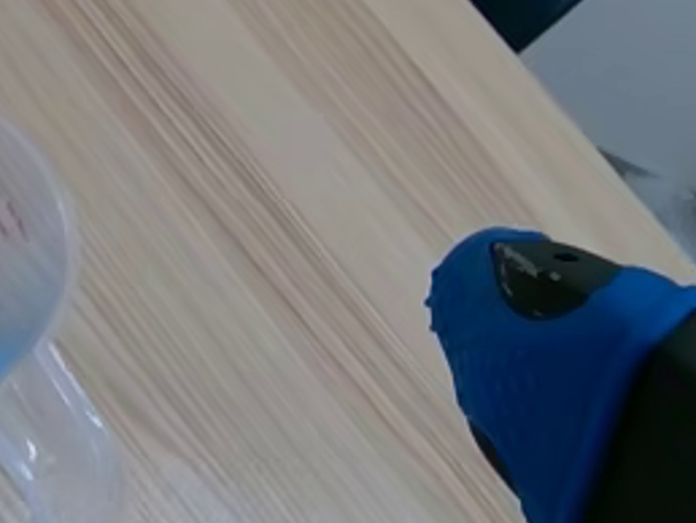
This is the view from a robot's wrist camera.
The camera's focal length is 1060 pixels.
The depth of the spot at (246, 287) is 0.400 meters.
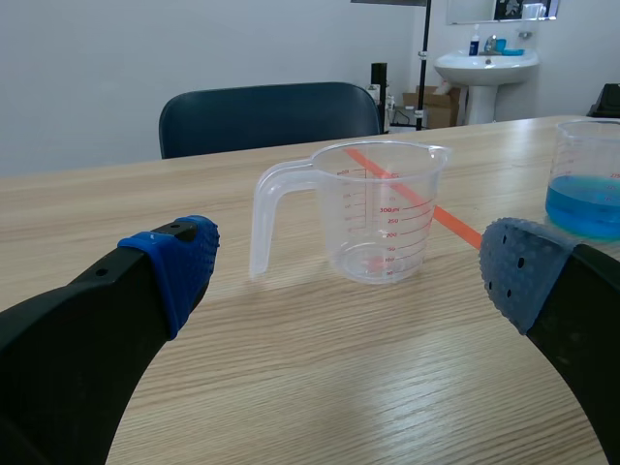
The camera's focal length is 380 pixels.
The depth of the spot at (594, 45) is 1.987 meters.
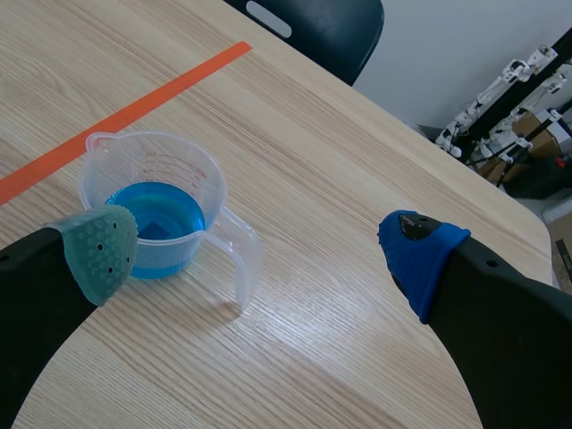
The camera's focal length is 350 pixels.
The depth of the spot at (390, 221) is 0.115 meters.
